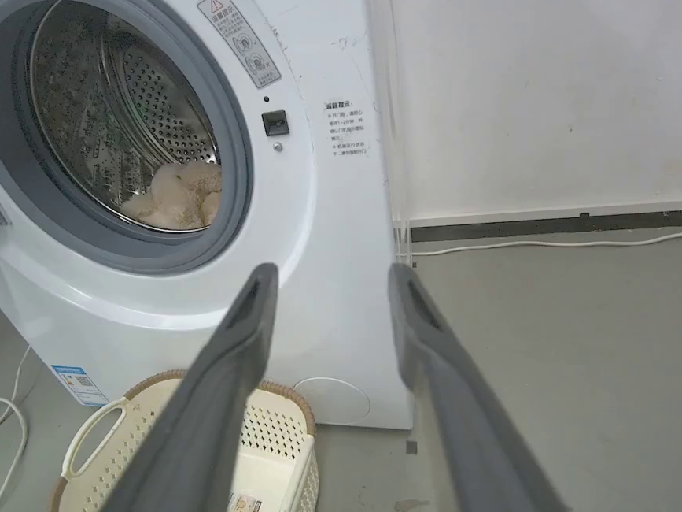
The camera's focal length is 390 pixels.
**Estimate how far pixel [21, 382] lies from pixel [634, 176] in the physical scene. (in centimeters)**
142.3 centimeters

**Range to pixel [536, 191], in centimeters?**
88.5 centimeters

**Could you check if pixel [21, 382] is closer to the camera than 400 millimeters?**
Nope

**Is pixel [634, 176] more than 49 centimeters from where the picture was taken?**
Yep

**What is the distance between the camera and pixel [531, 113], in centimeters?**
79.4 centimeters

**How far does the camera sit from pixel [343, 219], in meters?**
0.377 meters

